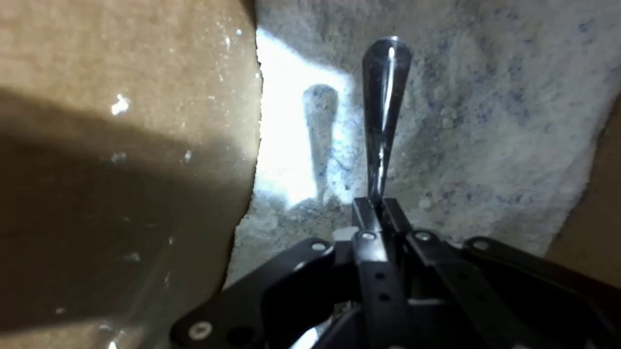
the shiny metal utensil at (386,82) depth (from camera): 0.146 m
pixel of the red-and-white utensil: not in frame
point (141,249) depth (from camera): 0.122 m
